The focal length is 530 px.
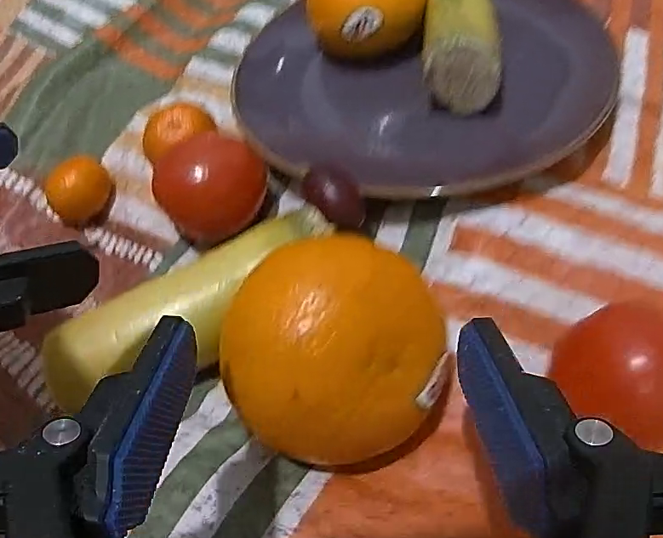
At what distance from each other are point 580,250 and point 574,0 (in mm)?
152

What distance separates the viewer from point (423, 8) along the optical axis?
9.59 inches

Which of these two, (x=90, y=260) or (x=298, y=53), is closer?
(x=90, y=260)

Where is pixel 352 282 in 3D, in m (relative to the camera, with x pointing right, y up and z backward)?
(0.006, -0.004, -0.137)

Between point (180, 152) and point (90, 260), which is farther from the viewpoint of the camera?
point (180, 152)

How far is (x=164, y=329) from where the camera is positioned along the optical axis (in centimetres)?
11.2

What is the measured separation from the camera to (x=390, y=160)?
216 millimetres

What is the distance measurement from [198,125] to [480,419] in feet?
0.589

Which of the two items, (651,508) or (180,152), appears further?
(180,152)

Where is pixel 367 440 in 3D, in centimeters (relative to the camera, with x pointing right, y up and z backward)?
(1.0, -4.7, -13.8)

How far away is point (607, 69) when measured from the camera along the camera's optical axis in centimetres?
20.5

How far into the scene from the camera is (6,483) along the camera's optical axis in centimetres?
6.5

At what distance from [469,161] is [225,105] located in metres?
0.133

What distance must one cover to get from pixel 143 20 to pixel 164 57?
3.5 centimetres

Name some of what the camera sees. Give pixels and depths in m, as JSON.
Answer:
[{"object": "tomato", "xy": [209, 183], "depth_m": 0.193}, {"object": "dark grape", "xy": [333, 191], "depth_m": 0.184}, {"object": "purple plate", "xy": [544, 115], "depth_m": 0.212}]

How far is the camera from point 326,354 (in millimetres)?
131

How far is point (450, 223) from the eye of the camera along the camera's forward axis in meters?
0.199

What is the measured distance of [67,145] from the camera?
0.270 meters
